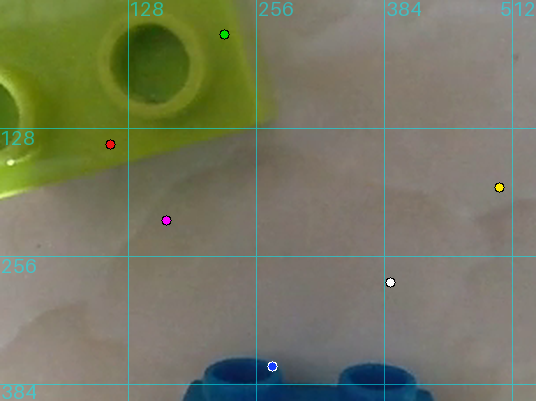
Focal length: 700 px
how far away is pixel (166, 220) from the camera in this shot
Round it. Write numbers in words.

Nine centimetres.

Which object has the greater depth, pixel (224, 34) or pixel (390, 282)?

Pixel (390, 282).

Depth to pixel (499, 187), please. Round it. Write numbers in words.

Eight centimetres.

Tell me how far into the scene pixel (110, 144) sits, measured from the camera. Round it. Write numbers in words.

Seven centimetres.

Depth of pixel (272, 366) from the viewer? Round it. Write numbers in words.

Eight centimetres.

